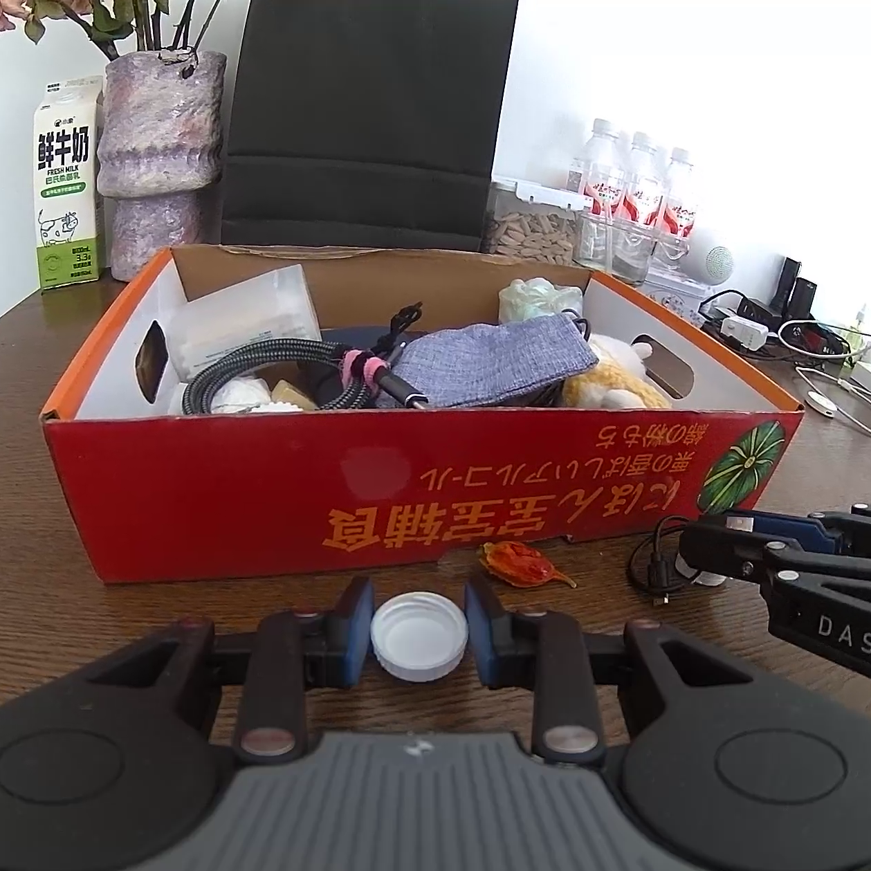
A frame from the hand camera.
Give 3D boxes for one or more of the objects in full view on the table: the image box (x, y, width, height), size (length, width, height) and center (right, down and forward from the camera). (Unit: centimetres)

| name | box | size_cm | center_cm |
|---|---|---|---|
| dried red chili pepper | [479, 541, 98, 47] | [4.0, 1.3, 1.5] | [3.6, 5.2, 19.2] |

